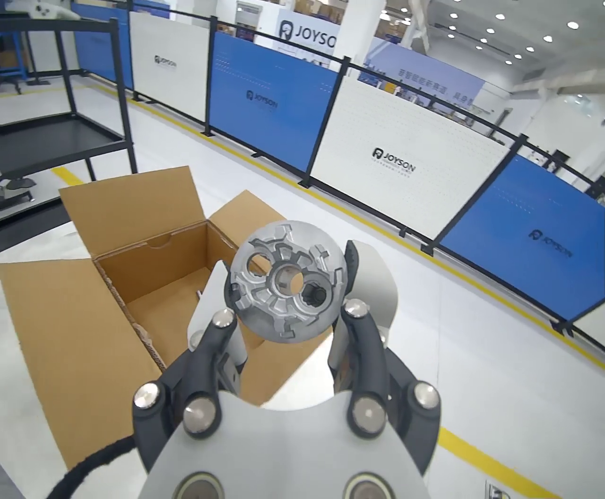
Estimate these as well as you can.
Operator: Where along the depth axis is the spot at column 76, row 87, counting from the camera in centimetres?
Robot: 249
Operator: What distance is the spot at column 476, row 214 from the camera at in centimetres?
Robot: 196
Operator: The spot at column 367, row 102 further away than the spot at column 414, row 232? (yes/no)
Robot: no
